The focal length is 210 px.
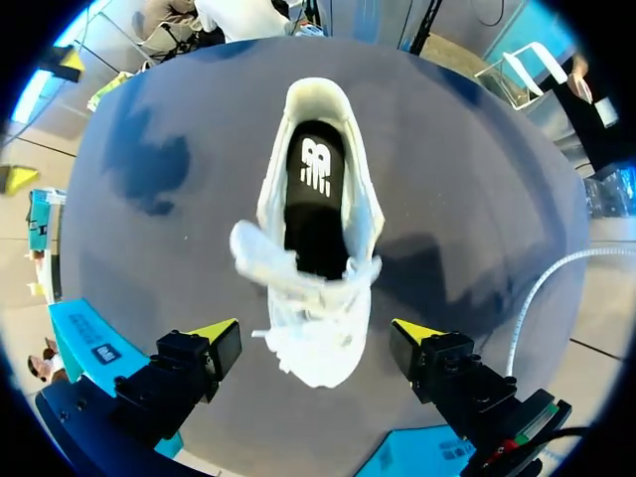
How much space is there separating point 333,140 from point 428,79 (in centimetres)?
23.4

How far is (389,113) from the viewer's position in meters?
0.232

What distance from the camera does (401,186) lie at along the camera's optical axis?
0.759 ft

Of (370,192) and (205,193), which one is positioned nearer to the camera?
(370,192)

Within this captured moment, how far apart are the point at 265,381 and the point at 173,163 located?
34.8 cm

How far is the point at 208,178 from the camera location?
0.248 metres

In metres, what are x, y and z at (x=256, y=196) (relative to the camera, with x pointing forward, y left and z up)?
(0.243, 0.072, 0.057)

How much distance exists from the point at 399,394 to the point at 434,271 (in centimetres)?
18.3

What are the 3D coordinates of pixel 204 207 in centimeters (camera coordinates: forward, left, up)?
(24.7, 14.8, 4.8)

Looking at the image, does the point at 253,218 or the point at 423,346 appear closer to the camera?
the point at 423,346

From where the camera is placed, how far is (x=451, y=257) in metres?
0.226

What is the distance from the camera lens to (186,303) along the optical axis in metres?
0.248

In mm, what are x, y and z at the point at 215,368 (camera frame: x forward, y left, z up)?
(73, 45, -55)

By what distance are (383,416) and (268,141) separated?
16.83 inches

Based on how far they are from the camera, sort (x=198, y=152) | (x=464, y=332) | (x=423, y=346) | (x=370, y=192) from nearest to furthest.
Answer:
1. (x=423, y=346)
2. (x=370, y=192)
3. (x=464, y=332)
4. (x=198, y=152)

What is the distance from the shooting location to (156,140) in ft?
0.843

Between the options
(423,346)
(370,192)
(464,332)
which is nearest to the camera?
(423,346)

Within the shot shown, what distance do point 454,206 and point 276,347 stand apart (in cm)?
26.7

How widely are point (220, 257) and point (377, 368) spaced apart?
247 millimetres

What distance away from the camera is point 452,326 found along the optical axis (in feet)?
0.734

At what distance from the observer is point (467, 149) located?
22.4cm

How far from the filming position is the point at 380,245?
0.233 meters

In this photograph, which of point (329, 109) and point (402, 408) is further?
point (402, 408)
